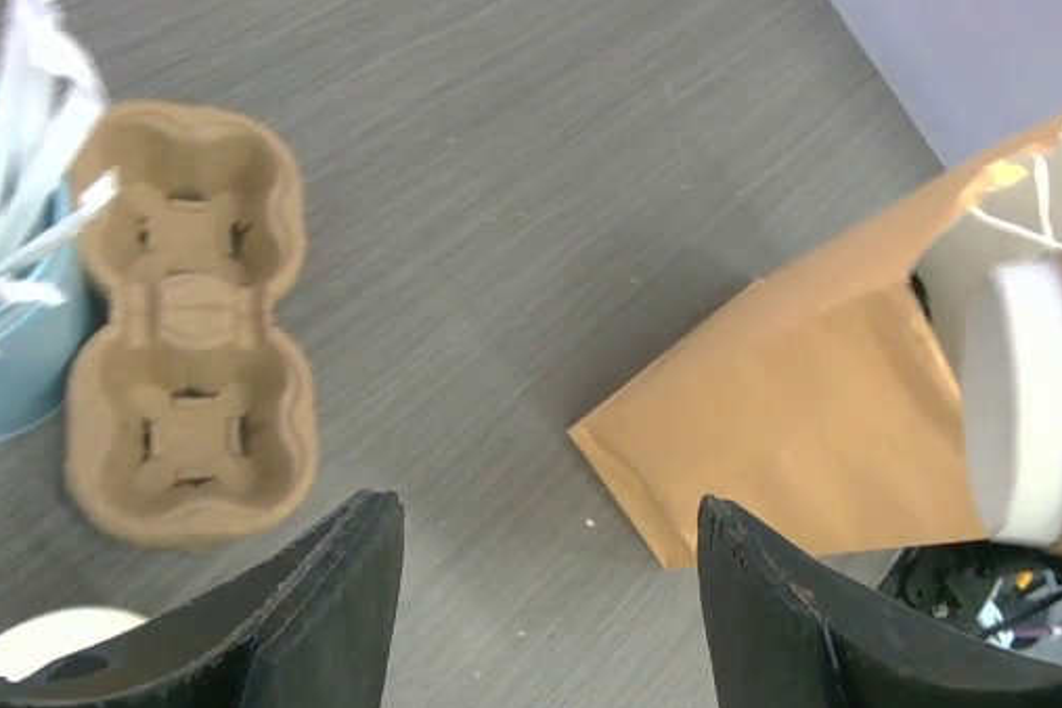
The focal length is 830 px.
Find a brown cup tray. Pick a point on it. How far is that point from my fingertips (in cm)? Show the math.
Where the fingertips would meet: pixel (546, 505), depth ~ 14.9 cm
Brown cup tray: pixel (193, 399), depth ~ 41.4 cm
Ahead = object depth - fingertip depth = 41.4 - 14.9 = 26.5 cm
Right of the fingertips ~ -18.4 cm
Down from the fingertips ~ -2.1 cm
Straight-line distance = sqrt(ahead**2 + right**2 + down**2) = sqrt(26.5**2 + (-18.4)**2 + (-2.1)**2) = 32.3 cm
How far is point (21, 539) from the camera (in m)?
0.38
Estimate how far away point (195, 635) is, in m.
0.08
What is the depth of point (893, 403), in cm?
32.1
